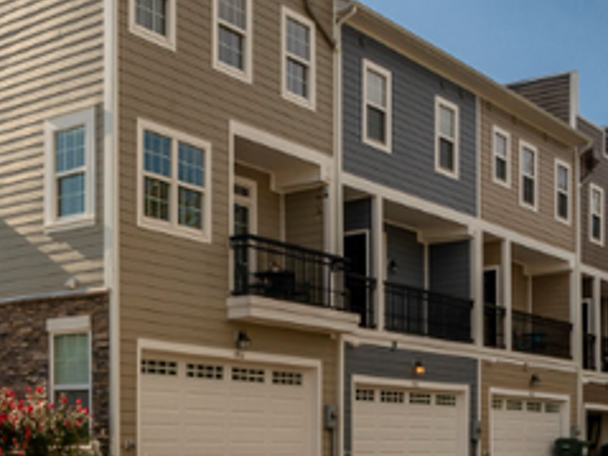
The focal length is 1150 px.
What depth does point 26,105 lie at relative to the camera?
18.1 m

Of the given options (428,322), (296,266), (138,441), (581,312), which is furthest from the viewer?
(581,312)

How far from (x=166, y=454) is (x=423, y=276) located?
11213 mm

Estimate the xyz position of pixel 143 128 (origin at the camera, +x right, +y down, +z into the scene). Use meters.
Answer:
(-2.44, -1.51, 17.33)

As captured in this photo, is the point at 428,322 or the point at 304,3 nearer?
the point at 304,3

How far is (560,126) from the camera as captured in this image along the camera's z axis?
3031 cm

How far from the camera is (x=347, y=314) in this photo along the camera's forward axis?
2077 cm

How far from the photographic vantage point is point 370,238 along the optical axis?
23126mm

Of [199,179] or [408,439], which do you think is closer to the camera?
[199,179]

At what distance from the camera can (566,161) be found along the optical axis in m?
31.8

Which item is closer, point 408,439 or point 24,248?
point 24,248

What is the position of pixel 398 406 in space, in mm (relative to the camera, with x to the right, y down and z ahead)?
(1841, 3544, 23521)

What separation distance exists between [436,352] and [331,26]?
7.39 meters

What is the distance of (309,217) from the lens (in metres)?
22.2

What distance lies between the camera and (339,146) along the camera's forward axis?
72.1 ft

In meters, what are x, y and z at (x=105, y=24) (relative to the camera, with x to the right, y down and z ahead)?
(-2.98, -3.07, 17.06)

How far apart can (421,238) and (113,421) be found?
491 inches

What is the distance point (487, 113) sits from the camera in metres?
27.9

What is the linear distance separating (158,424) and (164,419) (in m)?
0.14

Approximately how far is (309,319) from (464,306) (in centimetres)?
759

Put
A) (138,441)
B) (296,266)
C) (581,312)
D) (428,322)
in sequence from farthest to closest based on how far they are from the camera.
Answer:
1. (581,312)
2. (428,322)
3. (296,266)
4. (138,441)

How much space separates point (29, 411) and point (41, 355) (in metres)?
2.22

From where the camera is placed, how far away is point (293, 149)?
817 inches
